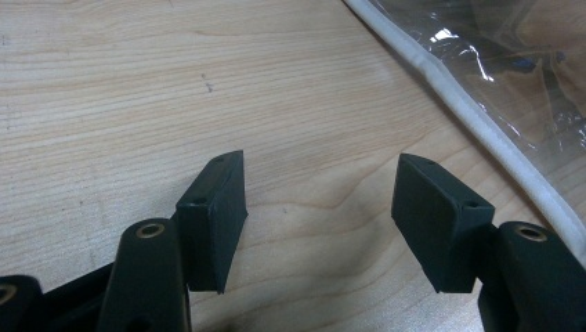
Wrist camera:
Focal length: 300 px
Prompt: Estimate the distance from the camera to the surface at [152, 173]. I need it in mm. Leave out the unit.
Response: 110

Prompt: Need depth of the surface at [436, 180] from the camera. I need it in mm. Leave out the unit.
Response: 79

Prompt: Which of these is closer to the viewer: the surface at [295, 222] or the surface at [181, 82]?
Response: surface at [295, 222]

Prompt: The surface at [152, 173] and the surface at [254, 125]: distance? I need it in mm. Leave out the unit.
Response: 44

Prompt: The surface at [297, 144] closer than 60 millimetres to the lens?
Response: No.

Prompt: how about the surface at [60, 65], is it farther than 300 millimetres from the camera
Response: No.

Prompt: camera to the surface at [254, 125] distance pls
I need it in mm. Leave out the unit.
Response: 128

